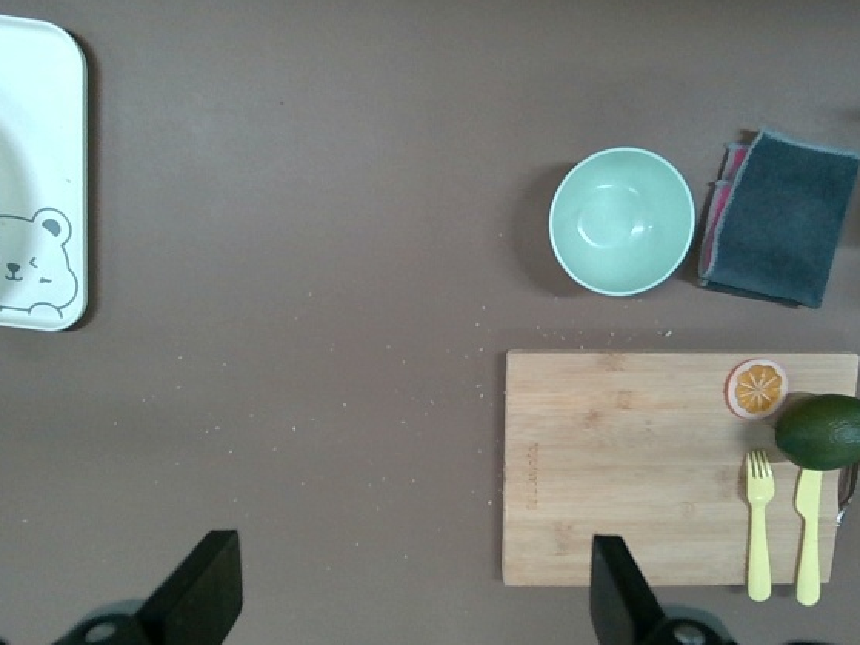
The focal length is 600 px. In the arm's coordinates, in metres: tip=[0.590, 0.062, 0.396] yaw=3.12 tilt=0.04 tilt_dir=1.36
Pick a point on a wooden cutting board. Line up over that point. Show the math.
Wooden cutting board: at (626, 444)
Where the gripper would land: (448, 329)
Offset right in the image ≈ 0.166 m
Offset up in the image ≈ -0.108 m
Image right, in the arm's axes = (cos(yaw), sin(yaw)) = (cos(3.12), sin(3.12)) = (-1.000, 0.022)
Image up, in the arm's axes = (-sin(yaw), cos(yaw)) = (-0.022, -1.000)
Move = offset right × image right + offset up × image up = 0.166 × (-1.000, 0.022) + (-0.108) × (-0.022, -1.000) = (-0.164, 0.112) m
Target = tip + move = (0.590, 0.062) + (-0.164, 0.112) = (0.426, 0.174) m
Distance to move = √((-0.164)² + 0.112²) = 0.199 m
Lined up before the move (within 0.02 m)? 0.199 ≥ 0.02, so no
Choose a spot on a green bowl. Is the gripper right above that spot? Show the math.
Green bowl: at (622, 214)
Where the gripper would land: (448, 329)
Offset right in the image ≈ 0.153 m
Offset up in the image ≈ 0.103 m
Image right, in the arm's axes = (cos(yaw), sin(yaw)) = (cos(3.12), sin(3.12)) = (-1.000, 0.022)
Image up, in the arm's axes = (-sin(yaw), cos(yaw)) = (-0.022, -1.000)
Move = offset right × image right + offset up × image up = 0.153 × (-1.000, 0.022) + 0.103 × (-0.022, -1.000) = (-0.155, -0.100) m
Target = tip + move = (0.590, 0.062) + (-0.155, -0.100) = (0.435, -0.038) m
Distance to move = √((-0.155)² + (-0.100)²) = 0.184 m
Lined up (within 0.02 m)? 0.184 ≥ 0.02, so no
